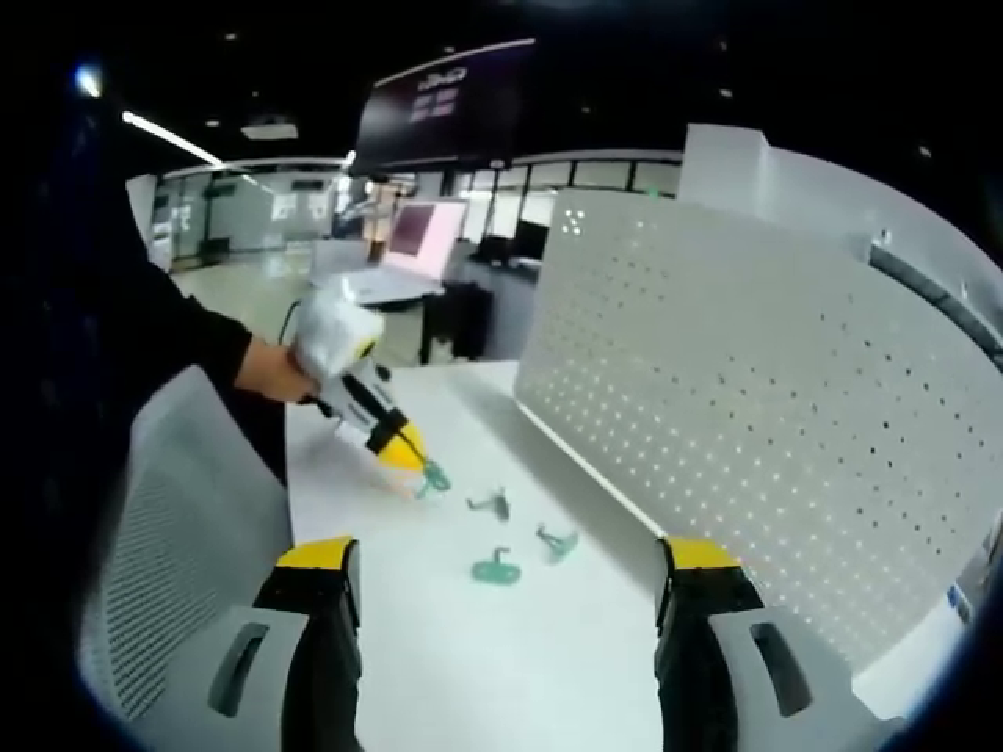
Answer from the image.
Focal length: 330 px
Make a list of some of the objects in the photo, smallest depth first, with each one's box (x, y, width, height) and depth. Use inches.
laptop: [337, 199, 128, 107], 32.0 in
black monitor: [509, 219, 40, 41], 105.9 in
black monitor: [476, 235, 36, 28], 108.4 in

